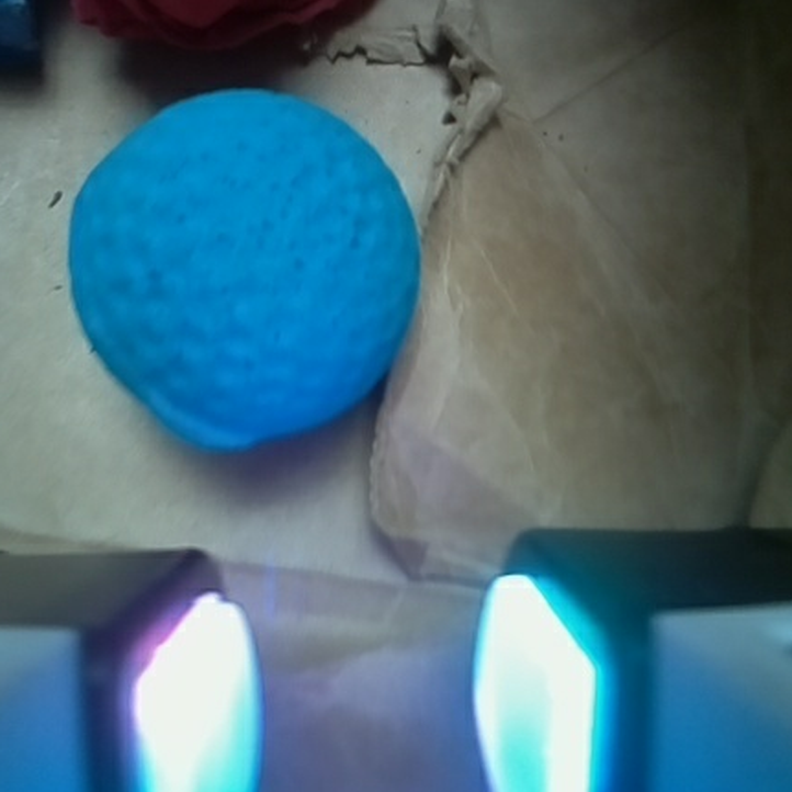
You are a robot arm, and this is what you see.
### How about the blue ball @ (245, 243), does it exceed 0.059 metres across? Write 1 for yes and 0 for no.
0

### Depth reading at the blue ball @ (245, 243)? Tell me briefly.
Along the camera's viewing axis, the blue ball @ (245, 243) is 0.056 metres out.

